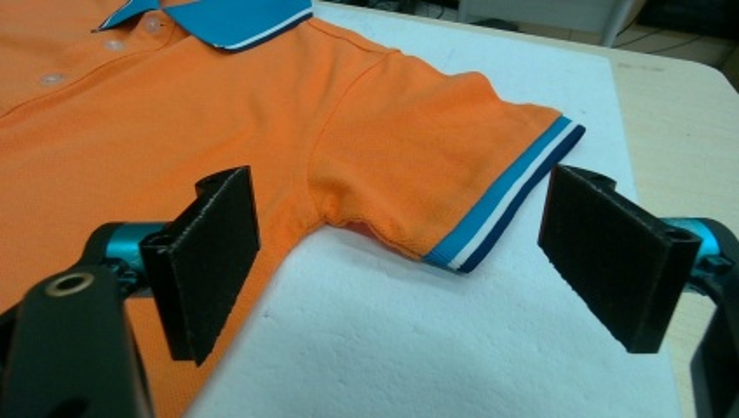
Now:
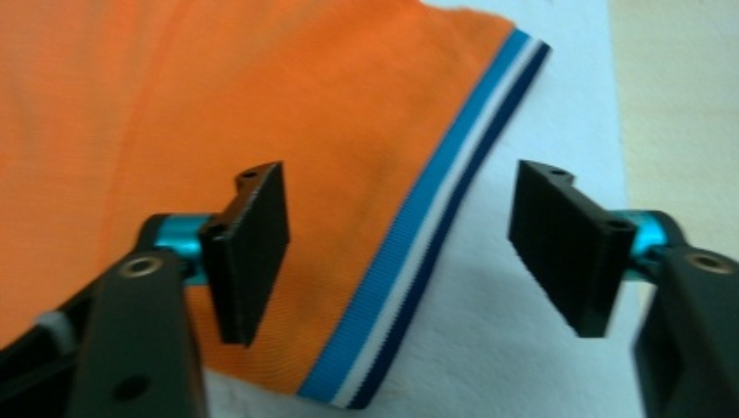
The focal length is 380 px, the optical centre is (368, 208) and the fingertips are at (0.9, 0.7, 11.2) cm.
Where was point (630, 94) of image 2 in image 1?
[641, 175]
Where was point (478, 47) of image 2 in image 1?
[539, 121]
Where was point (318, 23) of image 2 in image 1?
[435, 96]
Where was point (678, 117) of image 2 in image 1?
[678, 192]
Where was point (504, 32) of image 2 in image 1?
[555, 116]
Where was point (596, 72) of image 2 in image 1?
[616, 147]
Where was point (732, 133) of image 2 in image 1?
[719, 207]
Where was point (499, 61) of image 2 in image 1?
[550, 128]
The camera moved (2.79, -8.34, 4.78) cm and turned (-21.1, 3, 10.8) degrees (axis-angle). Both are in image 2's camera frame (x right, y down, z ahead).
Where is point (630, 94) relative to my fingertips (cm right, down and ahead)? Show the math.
Match in image 1: (641, 175)
Lens distortion: small
Corrected for the turn = (641, 175) rotated by (21.1, -3, -10.8) degrees = (620, -30)
Parallax in y = -30 - 94 = -124 px
Pixels from centre = -30 - 208 = -238 px
Depth = (focal length * move down - pixels from centre * move ahead) / parallax = (380 * (-8.34) - (-238) * 4.78) / (-124) = (-3169.2 - (-1137.64)) / (-124) = -2031.56 / (-124) = 16.4 cm
Right of the camera = (x - centre x) * depth / focal length = (630 - 368) * 16.4 / 380 = 11.3 cm
Down from the camera = (y - centre y) * depth / focal length = (94 - 208) * 16.4 / 380 = -4.9 cm
From the fingertips = (right, down, depth) - fingertips = (11.3, -4.9, 16.4) - (0.9, 0.7, 11.2) = (10.4, -5.6, 5.2) cm
Would the fingertips close on that exact spot? no
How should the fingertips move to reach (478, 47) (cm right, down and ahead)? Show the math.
Match in image 1: (539, 121)
Lens distortion: small
Corrected for the turn = (539, 121) rotated by (21.1, -3, -10.8) degrees = (509, -80)
Parallax in y = -80 - 47 = -127 px
Pixels from centre = -80 - 208 = -288 px
Depth = (focal length * move down - pixels from centre * move ahead) / parallax = (380 * (-8.34) - (-288) * 4.78) / (-127) = (-3169.2 - (-1376.64)) / (-127) = -1792.56 / (-127) = 14.1 cm
Right of the camera = (x - centre x) * depth / focal length = (478 - 368) * 14.1 / 380 = 4.1 cm
Down from the camera = (y - centre y) * depth / focal length = (47 - 208) * 14.1 / 380 = -6.0 cm
From the fingertips = (right, down, depth) - fingertips = (4.1, -6.0, 14.1) - (0.9, 0.7, 11.2) = (3.2, -6.7, 2.9) cm
Would the fingertips close on that exact spot? no
